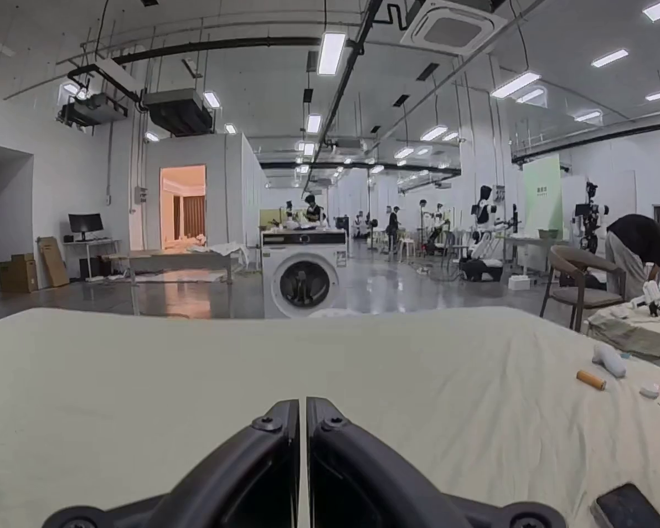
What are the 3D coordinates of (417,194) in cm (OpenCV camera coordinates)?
(237.9, -188.5, 822.0)

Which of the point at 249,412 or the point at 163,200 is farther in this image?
the point at 163,200

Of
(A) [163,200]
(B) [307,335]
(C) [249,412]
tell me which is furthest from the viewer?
(A) [163,200]

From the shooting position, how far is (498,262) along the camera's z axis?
4705 mm

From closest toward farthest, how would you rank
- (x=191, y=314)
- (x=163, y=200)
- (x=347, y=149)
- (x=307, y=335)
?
(x=307, y=335) → (x=191, y=314) → (x=163, y=200) → (x=347, y=149)

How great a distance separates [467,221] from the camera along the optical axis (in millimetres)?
7101

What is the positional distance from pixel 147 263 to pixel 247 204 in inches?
216.46

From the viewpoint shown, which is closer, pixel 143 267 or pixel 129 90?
pixel 143 267

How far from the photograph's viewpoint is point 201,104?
5.550 metres

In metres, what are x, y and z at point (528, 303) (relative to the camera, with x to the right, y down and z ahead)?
(2.402, 0.466, 3.315)

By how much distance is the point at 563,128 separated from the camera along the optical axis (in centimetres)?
824.2

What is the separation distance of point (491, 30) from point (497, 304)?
330.1cm

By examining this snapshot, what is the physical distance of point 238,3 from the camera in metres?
4.431

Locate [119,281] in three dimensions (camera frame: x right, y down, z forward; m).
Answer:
(-3.802, 0.320, 4.845)

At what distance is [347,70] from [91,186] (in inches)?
220.47

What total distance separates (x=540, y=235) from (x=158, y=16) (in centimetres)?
807.4

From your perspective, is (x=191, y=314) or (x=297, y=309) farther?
(x=191, y=314)

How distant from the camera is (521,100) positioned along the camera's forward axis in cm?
759.8

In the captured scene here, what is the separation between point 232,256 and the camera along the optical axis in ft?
6.657

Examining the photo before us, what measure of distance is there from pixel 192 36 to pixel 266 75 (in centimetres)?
268.2

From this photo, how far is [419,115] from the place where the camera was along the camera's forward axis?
8.308 metres

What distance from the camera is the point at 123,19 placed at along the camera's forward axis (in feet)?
13.220

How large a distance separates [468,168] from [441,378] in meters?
7.424
